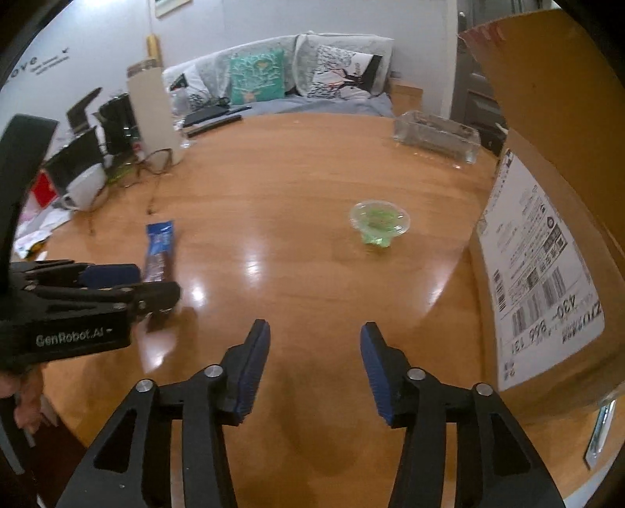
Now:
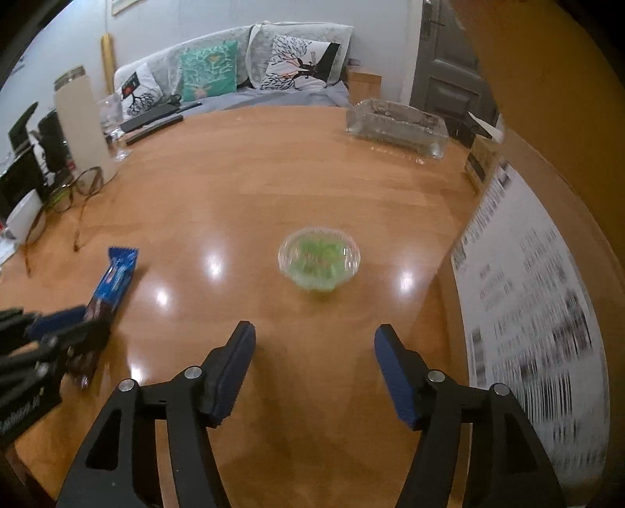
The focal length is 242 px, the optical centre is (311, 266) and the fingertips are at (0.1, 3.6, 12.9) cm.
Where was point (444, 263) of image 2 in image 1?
[472, 237]
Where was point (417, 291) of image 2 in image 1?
[449, 263]
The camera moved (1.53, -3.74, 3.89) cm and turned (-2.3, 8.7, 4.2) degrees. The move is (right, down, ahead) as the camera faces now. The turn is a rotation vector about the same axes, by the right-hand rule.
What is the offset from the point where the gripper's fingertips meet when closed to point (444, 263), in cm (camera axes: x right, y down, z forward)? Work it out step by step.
Match in image 1: (472, 237)
Lens distortion: too large to triangulate
Estimated depth ≈ 14.0 cm
Right of the camera ≈ 8.6 cm
Down from the camera ≈ -0.2 cm
From the fingertips = (right, down, depth) − fingertips = (8.6, -0.2, 14.0) − (0.1, 3.6, 12.9) = (8.5, -3.8, 1.1) cm
Between the fingers? no
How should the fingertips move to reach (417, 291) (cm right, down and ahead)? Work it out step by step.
Match in image 1: (449, 263)
Lens distortion: too large to triangulate
Estimated depth ≈ 14.9 cm
Right of the camera ≈ 7.0 cm
Down from the camera ≈ 1.6 cm
From the fingertips = (right, down, depth) − fingertips = (7.0, 1.6, 14.9) − (0.1, 3.6, 12.9) = (6.9, -2.0, 2.0) cm
Between the fingers? no
